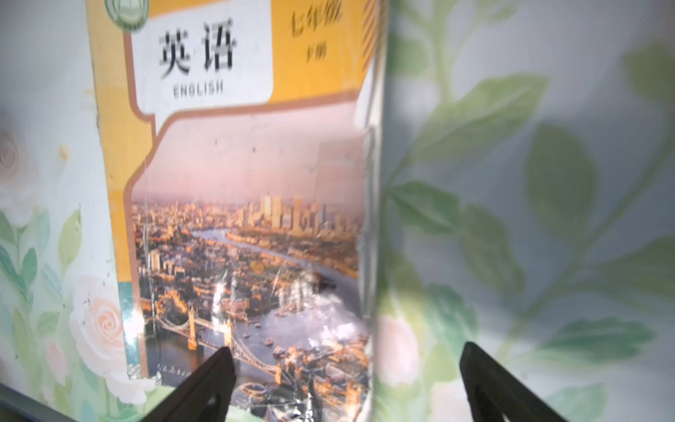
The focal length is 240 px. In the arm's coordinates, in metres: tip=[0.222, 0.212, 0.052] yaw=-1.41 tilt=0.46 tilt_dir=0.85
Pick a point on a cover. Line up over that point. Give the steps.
Cover: pixel (249, 183)
Spot straight below the gripper: (363, 300)
Error right in the image ≈ -0.069 m
Error up in the image ≈ 0.063 m
Image right, in the arm's axes = (cos(yaw), sin(yaw)) = (cos(-1.41), sin(-1.41)) = (0.160, -0.987)
Image up, in the arm's axes = (-sin(yaw), cos(yaw)) = (0.987, 0.160)
Move = error right · image right + error up · image up = -0.069 · (0.160, -0.987) + 0.063 · (0.987, 0.160) = (0.051, 0.078) m
Goal = tip + move = (0.222, 0.212) + (0.051, 0.078) = (0.273, 0.290) m
Distance to move = √(0.051² + 0.078²) = 0.093 m
Lined up before the move (within 0.02 m)? 0.093 ≥ 0.02, so no
